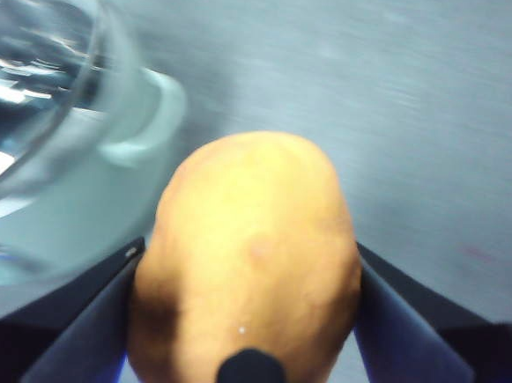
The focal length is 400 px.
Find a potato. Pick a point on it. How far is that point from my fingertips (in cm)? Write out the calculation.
Where the fingertips would meet: pixel (243, 246), depth ≈ 13.4 cm
Potato: pixel (250, 261), depth ≈ 8.1 cm
Ahead = object depth − fingertip depth = 8.1 − 13.4 = -5.3 cm
Right of the fingertips ≈ 0.1 cm
Down from the fingertips ≈ -0.7 cm
Distance = √(ahead² + right² + down²) = √((-5.3)² + 0.1² + (-0.7)²) = 5.3 cm
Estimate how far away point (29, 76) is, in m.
0.367
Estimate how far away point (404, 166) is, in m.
0.367
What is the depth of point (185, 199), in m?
0.094
